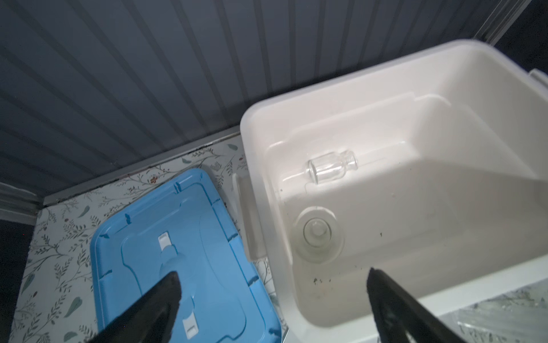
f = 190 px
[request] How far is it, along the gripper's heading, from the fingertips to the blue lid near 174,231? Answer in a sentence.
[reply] The along-axis distance from the fingertips to the blue lid near 174,231 works out to 21.6 cm.
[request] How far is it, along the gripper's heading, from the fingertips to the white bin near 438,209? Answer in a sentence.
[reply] The along-axis distance from the fingertips to the white bin near 438,209 works out to 19.9 cm.
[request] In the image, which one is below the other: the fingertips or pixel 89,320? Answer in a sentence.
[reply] In the image, pixel 89,320 is below the fingertips.
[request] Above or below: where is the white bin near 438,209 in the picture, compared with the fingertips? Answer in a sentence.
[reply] The white bin near 438,209 appears above the fingertips in the picture.
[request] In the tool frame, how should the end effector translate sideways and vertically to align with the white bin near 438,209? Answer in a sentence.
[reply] In the gripper's own frame, pointing the fingers straight at the white bin near 438,209 calls for a shift of 28.1 cm to the right and 11.0 cm down.
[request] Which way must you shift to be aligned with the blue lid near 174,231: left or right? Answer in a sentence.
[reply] To grasp the blue lid near 174,231, the jaws have to slide left.
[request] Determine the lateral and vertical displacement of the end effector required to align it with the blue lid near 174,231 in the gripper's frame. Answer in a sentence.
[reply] To line the gripper up with the blue lid near 174,231 in its own frame, it should move 18.4 cm to the left and 16.7 cm down.
